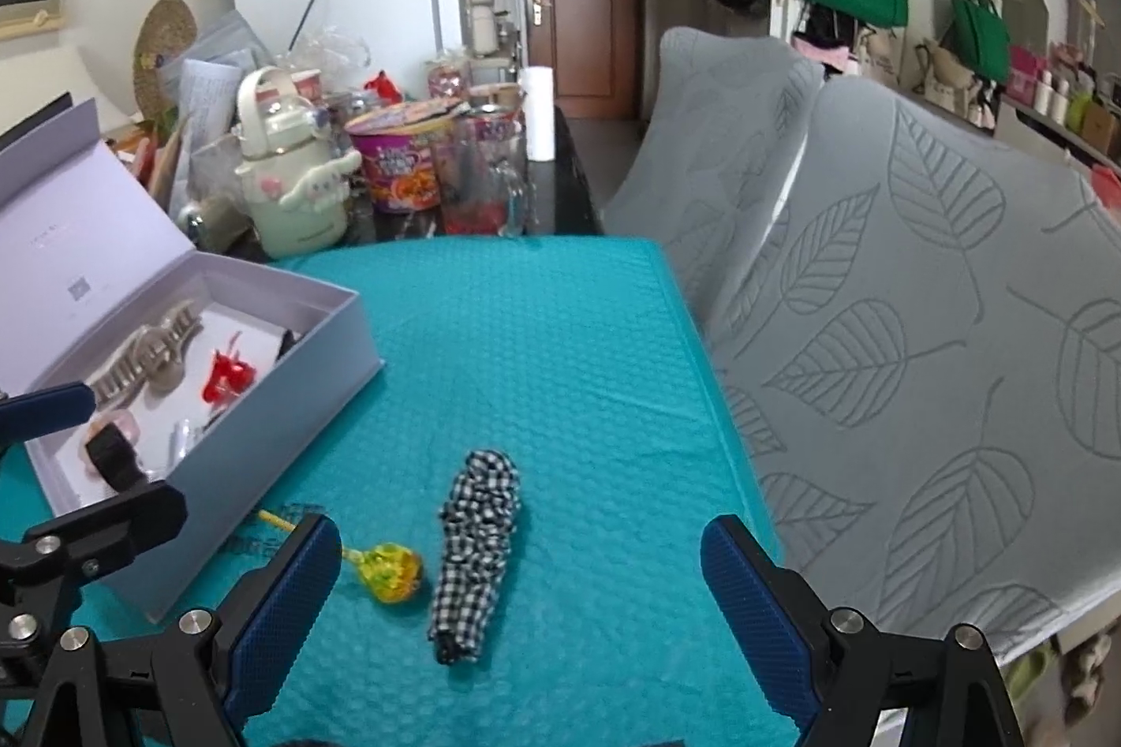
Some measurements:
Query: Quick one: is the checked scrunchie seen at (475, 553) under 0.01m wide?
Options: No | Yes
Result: No
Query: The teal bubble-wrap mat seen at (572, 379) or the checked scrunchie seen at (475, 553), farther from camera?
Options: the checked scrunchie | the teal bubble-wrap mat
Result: the teal bubble-wrap mat
